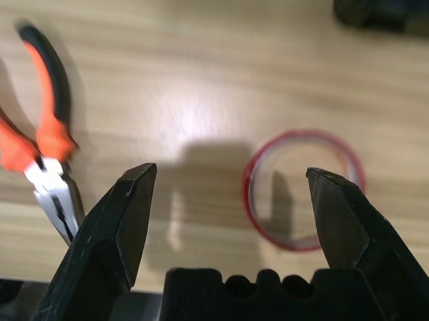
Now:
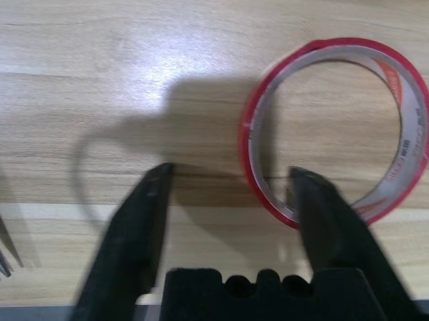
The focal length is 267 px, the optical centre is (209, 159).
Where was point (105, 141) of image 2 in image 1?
hidden
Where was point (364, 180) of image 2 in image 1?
hidden
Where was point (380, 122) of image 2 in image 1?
hidden
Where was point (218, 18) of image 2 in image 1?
[228, 108]
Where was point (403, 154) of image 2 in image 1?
hidden
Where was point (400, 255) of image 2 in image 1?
hidden
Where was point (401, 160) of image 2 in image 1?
hidden
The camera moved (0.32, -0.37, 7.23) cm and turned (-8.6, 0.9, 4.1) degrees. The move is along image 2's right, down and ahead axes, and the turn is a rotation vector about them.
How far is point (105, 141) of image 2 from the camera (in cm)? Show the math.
In image 1: hidden, so can't triangulate
Depth by eye ≈ 12.8 cm
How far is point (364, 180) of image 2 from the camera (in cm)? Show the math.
In image 1: hidden, so can't triangulate
Depth by eye ≈ 14.2 cm
